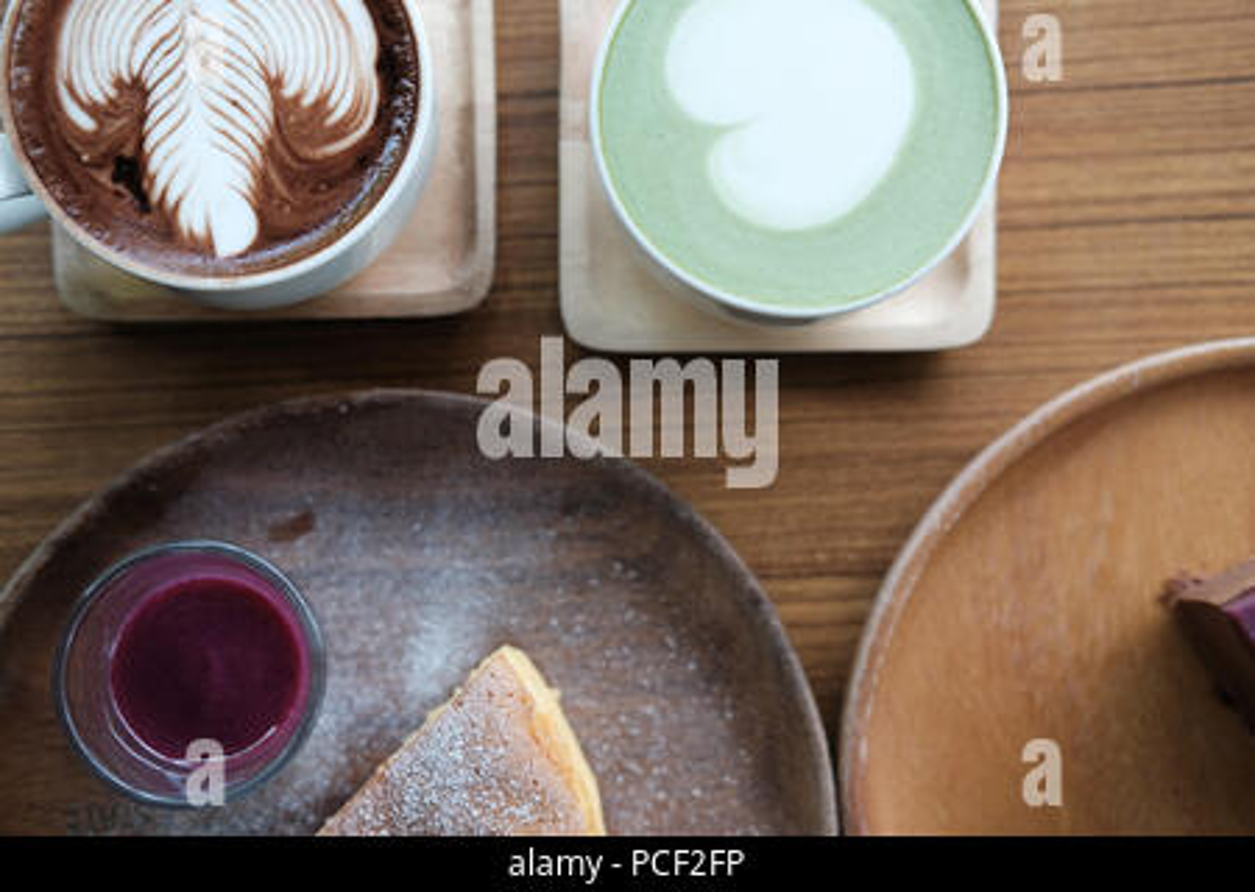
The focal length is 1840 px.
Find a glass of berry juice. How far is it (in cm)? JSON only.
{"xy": [191, 673], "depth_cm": 40.4}
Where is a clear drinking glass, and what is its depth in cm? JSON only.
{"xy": [101, 653], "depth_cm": 40.3}
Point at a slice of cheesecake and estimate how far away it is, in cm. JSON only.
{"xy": [483, 767], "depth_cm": 40.6}
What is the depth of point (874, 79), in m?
0.38
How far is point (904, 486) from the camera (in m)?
0.43
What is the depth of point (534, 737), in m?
0.41
